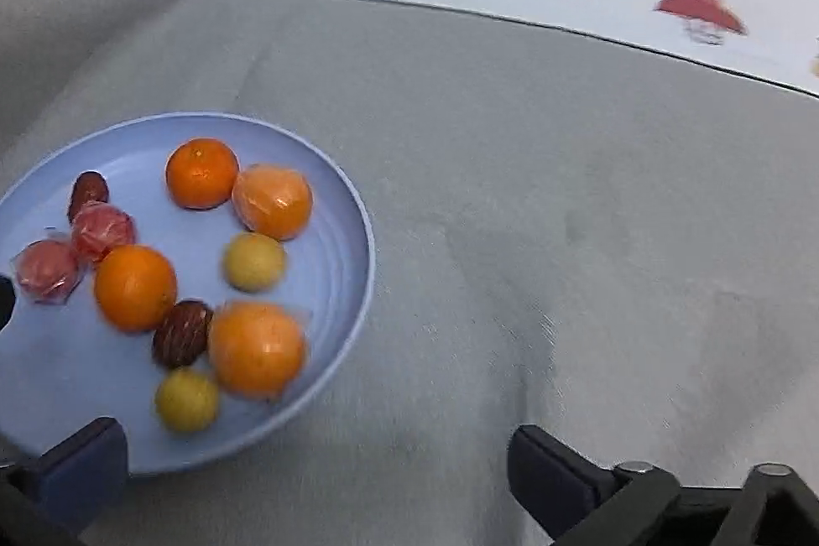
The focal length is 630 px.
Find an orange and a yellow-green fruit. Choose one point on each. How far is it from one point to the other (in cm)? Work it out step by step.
Orange: at (135, 285), depth ≈ 25.5 cm
Yellow-green fruit: at (186, 399), depth ≈ 23.5 cm
Gap across the image ≈ 5.1 cm
Depth gap = 25.5 - 23.5 = 2.0 cm
Total distance = sqrt(gap across the image^2 + depth gap^2) = sqrt(5.1^2 + 2.0^2) = 5.5 cm
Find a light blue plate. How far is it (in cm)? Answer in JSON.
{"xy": [60, 369], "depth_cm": 26.3}
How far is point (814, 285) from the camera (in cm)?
26.6
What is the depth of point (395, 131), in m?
0.35
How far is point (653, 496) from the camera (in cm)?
7.8
